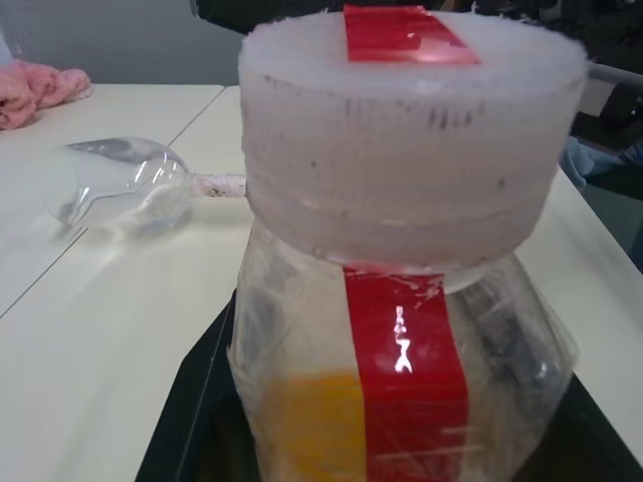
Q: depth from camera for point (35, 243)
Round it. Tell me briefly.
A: Around 28 centimetres.
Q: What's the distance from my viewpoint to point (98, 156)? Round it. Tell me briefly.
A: Its depth is about 26 centimetres.
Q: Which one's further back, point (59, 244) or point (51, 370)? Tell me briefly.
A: Point (59, 244) sits farther back.
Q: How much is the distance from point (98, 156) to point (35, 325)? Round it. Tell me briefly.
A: It's about 11 centimetres.
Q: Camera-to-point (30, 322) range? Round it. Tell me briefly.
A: About 23 centimetres from the camera.
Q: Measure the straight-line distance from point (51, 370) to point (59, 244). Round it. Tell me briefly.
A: Around 11 centimetres, point to point.
